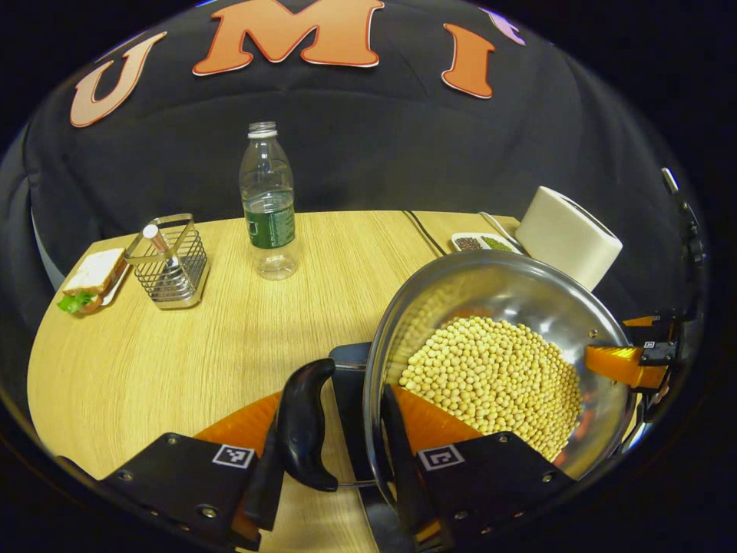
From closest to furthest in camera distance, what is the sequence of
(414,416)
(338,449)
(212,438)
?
(212,438), (414,416), (338,449)

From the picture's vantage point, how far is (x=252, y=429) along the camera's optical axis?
80 millimetres

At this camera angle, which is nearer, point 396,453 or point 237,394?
point 396,453

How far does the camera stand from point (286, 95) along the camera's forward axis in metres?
0.284

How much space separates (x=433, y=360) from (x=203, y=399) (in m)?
0.195

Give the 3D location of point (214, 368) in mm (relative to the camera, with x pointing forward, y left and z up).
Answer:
(173, 134, -94)

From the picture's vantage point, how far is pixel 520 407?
14.7 centimetres

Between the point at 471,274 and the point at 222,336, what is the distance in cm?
23.8

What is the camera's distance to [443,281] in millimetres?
182

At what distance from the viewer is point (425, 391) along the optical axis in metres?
0.158

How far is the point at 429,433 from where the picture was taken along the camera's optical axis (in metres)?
0.083

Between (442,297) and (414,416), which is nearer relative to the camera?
(414,416)

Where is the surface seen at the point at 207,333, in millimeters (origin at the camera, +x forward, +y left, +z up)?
(198, 157, -65)

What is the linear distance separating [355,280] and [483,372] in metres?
0.184

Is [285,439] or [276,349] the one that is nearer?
[285,439]

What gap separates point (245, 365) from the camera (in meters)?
0.184

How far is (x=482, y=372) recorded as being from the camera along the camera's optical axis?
0.563 feet

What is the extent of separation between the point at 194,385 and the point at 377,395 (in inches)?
6.67

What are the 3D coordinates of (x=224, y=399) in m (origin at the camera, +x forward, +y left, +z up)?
(0.154, 0.115, -0.118)

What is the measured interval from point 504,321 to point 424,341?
0.311 ft

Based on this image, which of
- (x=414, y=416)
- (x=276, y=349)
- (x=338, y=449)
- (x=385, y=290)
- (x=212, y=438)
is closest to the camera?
(x=212, y=438)

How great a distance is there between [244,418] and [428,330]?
15.4 centimetres

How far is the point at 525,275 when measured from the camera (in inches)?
8.07
